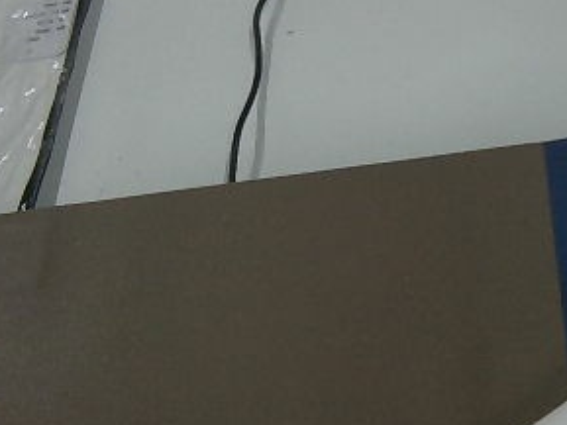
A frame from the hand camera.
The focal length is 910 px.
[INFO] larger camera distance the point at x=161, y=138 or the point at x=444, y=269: The point at x=161, y=138
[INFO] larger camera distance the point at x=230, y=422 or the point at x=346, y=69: The point at x=346, y=69
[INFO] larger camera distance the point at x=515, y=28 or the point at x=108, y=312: The point at x=515, y=28
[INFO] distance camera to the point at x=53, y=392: 0.323 m
